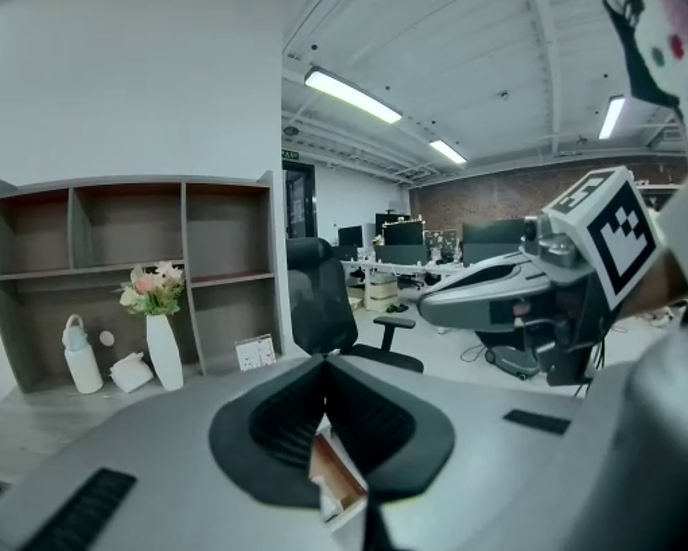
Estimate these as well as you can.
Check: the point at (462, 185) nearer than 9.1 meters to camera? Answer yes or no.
Yes
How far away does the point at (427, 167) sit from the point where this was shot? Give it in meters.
4.196
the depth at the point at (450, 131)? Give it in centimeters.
279.1
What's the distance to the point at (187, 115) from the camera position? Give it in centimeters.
43.5
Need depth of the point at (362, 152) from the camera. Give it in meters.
3.573
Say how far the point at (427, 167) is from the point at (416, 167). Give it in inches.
13.7
